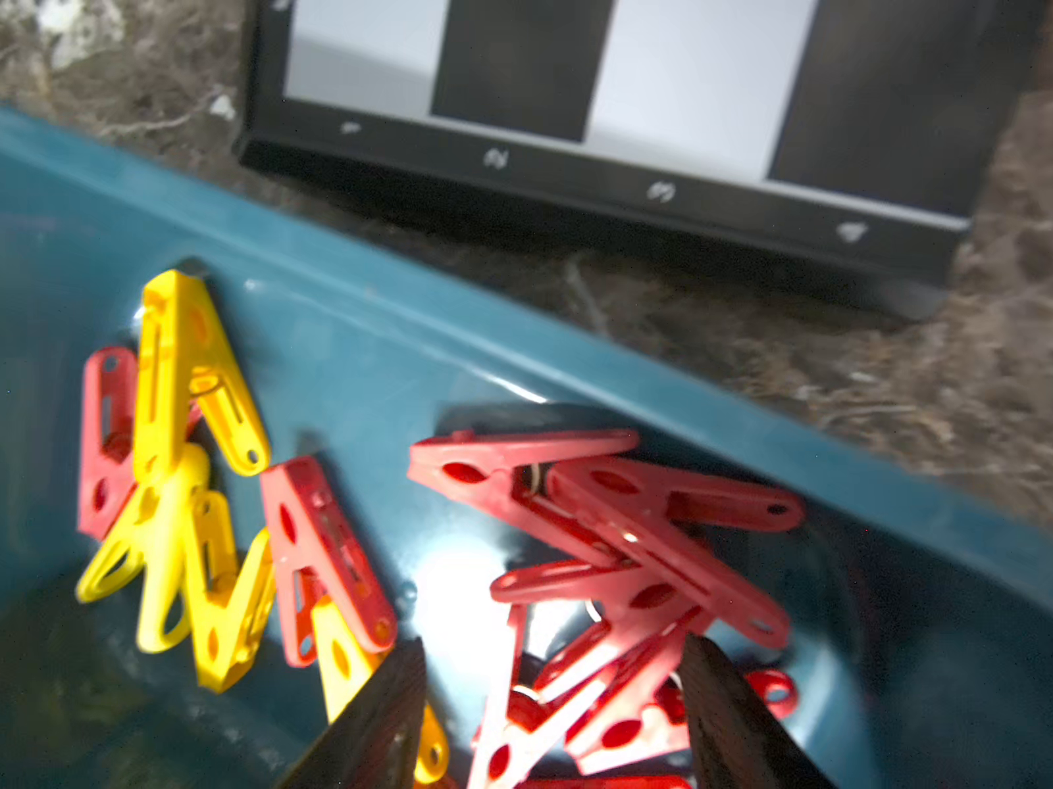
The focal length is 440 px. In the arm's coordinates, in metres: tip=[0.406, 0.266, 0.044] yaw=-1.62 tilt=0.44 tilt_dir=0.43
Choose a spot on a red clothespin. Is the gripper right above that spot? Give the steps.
Red clothespin: at (472, 467)
Going straight down, the gripper lands at: (567, 604)
Error right in the image: about -0.023 m
Error up in the image: about 0.035 m
Image right, in the arm's axes = (cos(yaw), sin(yaw)) = (cos(-1.62), sin(-1.62)) = (-0.049, -0.999)
Image up, in the arm's axes = (-sin(yaw), cos(yaw)) = (0.999, -0.049)
Move = error right * image right + error up * image up = -0.023 * (-0.049, -0.999) + 0.035 * (0.999, -0.049) = (0.036, 0.021) m
Target = tip + move = (0.406, 0.266) + (0.036, 0.021) = (0.442, 0.287) m
Distance to move = sqrt(0.036^2 + 0.021^2) = 0.042 m
Lined up (within 0.02 m)? 0.042 >= 0.02, so no
